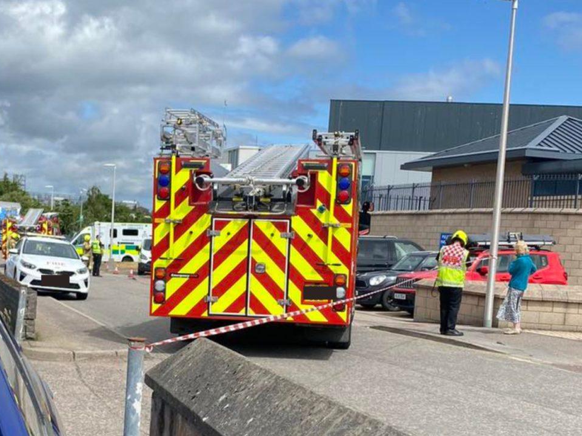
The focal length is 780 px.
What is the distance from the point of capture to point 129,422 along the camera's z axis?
14.0 ft

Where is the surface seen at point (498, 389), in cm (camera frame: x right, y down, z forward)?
(237, 195, 887)

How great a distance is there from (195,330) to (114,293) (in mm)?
13086

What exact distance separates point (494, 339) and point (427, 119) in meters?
39.3

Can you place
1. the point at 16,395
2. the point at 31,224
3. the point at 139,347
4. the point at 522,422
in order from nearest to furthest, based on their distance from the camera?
the point at 16,395 → the point at 139,347 → the point at 522,422 → the point at 31,224

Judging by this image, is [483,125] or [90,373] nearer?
[90,373]

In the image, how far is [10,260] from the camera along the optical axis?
2115cm

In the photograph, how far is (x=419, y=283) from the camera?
55.4 feet

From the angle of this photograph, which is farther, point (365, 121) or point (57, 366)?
point (365, 121)

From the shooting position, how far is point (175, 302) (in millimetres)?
9966

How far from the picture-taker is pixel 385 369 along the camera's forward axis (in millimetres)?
9891

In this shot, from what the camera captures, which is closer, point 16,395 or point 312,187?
point 16,395

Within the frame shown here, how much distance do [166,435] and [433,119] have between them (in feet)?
160

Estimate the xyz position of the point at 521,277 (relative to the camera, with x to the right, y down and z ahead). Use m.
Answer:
(4.03, 1.05, 13.60)

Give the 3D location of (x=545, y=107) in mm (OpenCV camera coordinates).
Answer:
(16677, -7256, 50909)

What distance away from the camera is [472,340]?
1258 cm

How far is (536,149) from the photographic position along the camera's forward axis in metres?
25.2

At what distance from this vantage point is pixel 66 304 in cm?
1859

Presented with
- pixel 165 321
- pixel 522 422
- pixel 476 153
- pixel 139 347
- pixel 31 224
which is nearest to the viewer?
pixel 139 347

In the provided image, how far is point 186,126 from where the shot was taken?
34.5 ft

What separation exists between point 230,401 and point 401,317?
15615 mm

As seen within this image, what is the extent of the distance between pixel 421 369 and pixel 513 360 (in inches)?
72.9

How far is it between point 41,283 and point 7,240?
20.6 metres
